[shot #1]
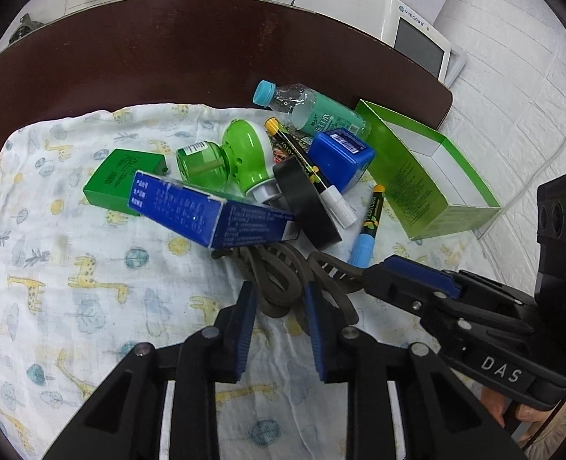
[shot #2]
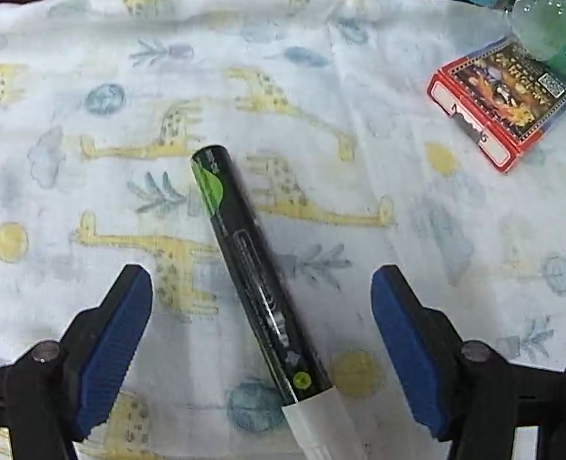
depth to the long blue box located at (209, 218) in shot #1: 2.8 inches
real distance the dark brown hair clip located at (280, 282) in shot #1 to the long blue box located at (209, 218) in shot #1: 3.0 inches
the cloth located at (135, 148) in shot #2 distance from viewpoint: 6.1 inches
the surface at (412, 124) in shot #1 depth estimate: 13.3 inches
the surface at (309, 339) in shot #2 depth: 4.6 inches
